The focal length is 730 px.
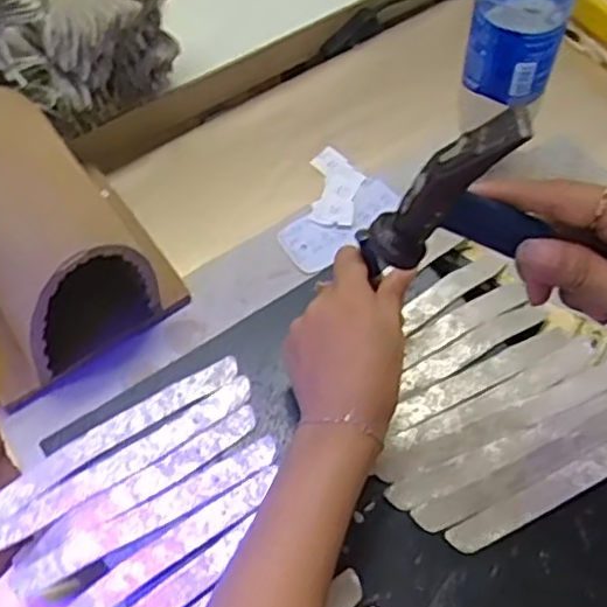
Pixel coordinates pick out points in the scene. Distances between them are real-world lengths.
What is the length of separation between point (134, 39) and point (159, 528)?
0.395 meters

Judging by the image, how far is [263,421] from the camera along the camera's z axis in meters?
0.487

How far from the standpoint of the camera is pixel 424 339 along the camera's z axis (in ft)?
1.694

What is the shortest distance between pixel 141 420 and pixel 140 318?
0.357ft

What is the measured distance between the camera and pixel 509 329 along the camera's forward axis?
0.522 m

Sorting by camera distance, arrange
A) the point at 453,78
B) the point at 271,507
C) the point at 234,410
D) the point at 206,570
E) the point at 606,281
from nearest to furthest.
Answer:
the point at 606,281 → the point at 271,507 → the point at 206,570 → the point at 234,410 → the point at 453,78

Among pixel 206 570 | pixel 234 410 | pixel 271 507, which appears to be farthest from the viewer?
pixel 234 410

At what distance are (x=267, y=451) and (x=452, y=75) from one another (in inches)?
16.93

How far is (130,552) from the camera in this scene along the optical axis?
44.1 cm

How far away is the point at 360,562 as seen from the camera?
17.44 inches

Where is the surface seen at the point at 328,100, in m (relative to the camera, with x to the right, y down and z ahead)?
(0.022, -0.190, 0.702)

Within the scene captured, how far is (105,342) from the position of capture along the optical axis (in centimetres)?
56.5

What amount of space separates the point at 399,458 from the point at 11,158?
0.358 meters

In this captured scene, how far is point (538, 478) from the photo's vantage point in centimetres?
46.8

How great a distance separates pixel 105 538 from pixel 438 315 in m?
0.270

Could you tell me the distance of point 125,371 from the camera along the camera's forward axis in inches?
22.05

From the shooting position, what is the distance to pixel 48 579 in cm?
44.2

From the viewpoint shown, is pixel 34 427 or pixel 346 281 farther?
pixel 34 427

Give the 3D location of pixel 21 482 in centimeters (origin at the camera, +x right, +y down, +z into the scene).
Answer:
(-18.7, 11.9, 47.0)

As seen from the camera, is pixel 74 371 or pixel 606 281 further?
pixel 74 371

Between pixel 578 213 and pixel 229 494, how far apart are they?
26.5 centimetres

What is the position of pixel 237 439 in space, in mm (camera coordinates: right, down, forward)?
(-44, 90, 479)

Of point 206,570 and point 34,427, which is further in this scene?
point 34,427
